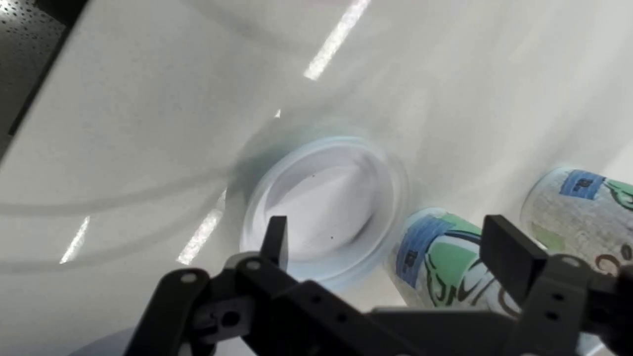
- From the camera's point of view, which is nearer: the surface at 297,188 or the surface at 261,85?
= surface at 261,85
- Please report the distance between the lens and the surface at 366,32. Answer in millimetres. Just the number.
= 165
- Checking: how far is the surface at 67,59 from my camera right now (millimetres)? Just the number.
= 127
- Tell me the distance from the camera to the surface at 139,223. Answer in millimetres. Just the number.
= 164
